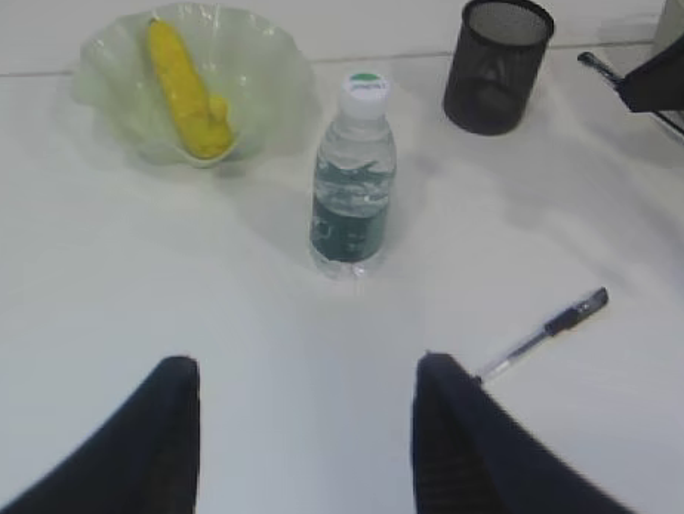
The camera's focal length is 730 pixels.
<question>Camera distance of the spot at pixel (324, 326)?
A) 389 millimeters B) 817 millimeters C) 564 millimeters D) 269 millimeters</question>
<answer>C)</answer>
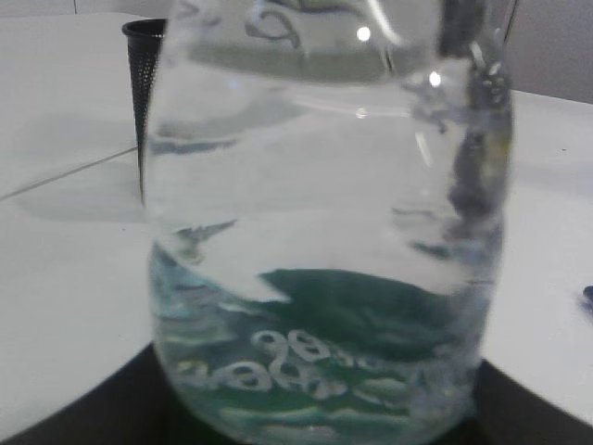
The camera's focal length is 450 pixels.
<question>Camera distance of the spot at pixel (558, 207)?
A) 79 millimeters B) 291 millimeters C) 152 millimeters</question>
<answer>B)</answer>
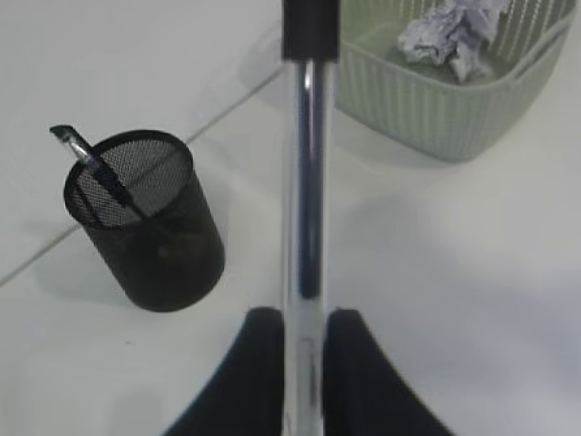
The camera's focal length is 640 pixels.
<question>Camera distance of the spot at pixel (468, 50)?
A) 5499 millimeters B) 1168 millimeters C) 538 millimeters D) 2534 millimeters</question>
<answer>C)</answer>
